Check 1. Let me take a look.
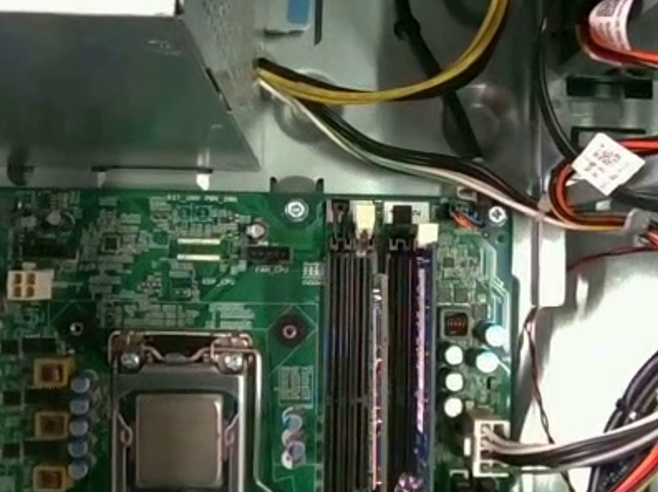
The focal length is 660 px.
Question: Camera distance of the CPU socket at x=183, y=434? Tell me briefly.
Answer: Close to 22.7 cm.

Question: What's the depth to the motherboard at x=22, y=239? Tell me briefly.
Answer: Looks like 23.5 cm.

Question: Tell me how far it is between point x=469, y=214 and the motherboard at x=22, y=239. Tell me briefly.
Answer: Approximately 15.9 cm.

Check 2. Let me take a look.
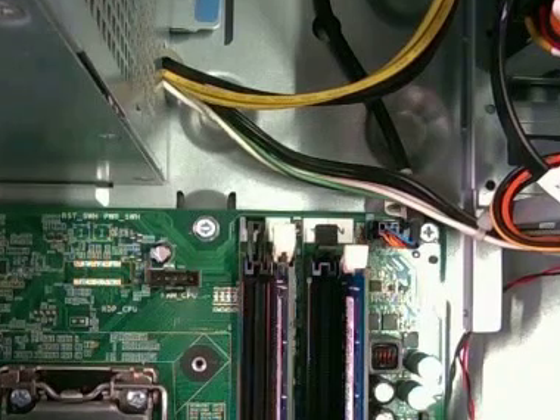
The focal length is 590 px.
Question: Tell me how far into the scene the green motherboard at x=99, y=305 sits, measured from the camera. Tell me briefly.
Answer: Looks like 18.2 cm.

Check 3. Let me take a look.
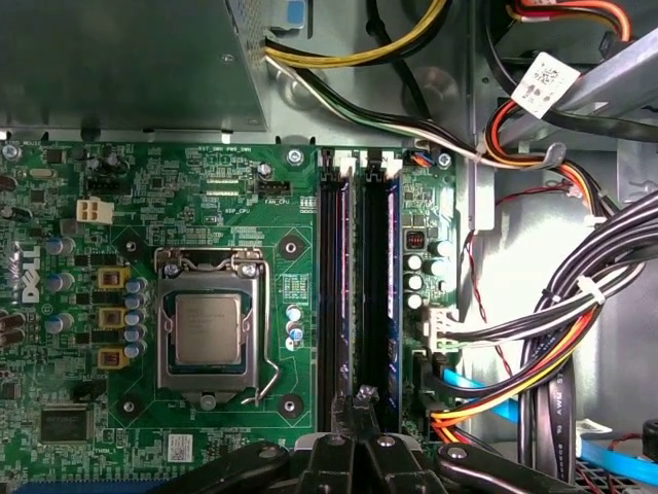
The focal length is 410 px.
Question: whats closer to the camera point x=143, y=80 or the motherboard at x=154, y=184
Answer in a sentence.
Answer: Point x=143, y=80 is the nearer one.

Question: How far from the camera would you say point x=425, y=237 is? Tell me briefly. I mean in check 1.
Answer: About 21.7 cm.

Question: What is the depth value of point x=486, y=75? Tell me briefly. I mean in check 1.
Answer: Maybe 25.2 cm.

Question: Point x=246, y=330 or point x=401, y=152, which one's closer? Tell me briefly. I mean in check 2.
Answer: point x=246, y=330

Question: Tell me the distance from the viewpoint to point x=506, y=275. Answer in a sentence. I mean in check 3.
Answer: That's 21.6 cm.

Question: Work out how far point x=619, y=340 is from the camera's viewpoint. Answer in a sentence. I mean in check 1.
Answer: I'd say 25.5 cm.

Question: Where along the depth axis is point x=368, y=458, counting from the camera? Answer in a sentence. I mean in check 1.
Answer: The depth is 23.0 cm.

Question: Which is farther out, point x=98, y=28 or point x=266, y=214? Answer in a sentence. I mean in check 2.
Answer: That's point x=266, y=214.

